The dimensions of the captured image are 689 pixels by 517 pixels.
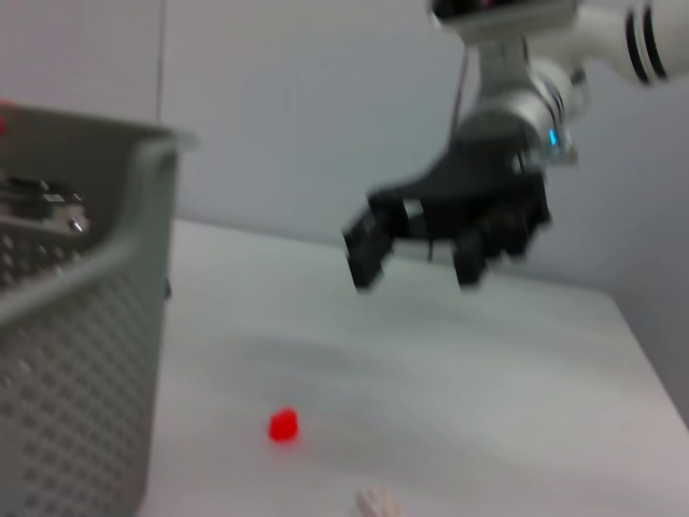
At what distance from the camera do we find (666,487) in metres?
0.416

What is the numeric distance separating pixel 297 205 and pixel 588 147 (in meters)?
0.371

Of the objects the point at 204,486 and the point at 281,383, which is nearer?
the point at 204,486

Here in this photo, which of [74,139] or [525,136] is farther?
[525,136]

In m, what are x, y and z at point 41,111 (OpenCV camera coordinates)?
(-0.149, -0.076, 0.334)

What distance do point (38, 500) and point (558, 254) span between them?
2.367 feet

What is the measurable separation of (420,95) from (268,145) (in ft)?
0.684

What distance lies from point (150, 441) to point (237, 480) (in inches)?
2.93

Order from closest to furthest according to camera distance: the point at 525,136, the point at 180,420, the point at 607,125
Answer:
the point at 525,136 < the point at 180,420 < the point at 607,125

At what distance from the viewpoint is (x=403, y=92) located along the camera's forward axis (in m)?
0.817

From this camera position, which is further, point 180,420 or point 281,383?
point 281,383

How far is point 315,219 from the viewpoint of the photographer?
0.883 m

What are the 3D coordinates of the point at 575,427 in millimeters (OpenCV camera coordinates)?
(171, 119, 477)

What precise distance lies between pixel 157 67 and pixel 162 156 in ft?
2.196

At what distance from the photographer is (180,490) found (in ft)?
1.180

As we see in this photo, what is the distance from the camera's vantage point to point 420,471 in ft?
1.316

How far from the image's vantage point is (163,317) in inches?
12.07

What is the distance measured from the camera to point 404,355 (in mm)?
560

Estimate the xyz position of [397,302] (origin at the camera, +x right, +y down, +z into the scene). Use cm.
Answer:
(6.3, 4.2, 69.0)

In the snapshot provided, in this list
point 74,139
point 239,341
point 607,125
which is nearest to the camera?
point 74,139

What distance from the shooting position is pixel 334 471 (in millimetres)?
392

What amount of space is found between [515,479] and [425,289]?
0.351m

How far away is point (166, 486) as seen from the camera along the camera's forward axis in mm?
362
